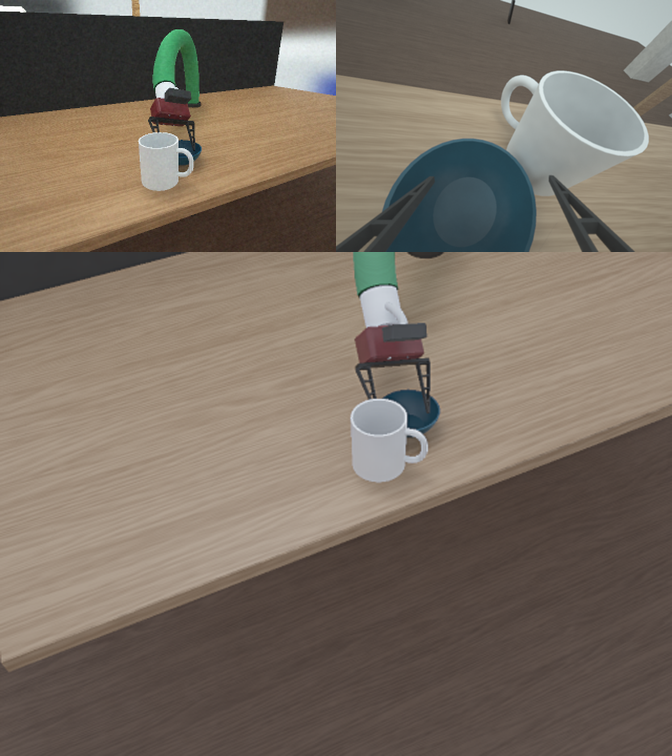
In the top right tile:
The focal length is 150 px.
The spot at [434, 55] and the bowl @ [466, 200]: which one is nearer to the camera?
the bowl @ [466, 200]
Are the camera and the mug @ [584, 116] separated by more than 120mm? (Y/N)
Y
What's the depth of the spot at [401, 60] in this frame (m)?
1.316m
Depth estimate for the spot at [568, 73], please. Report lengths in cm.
13.5cm
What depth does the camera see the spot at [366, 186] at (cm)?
12.9cm
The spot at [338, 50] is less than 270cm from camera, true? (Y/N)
Y
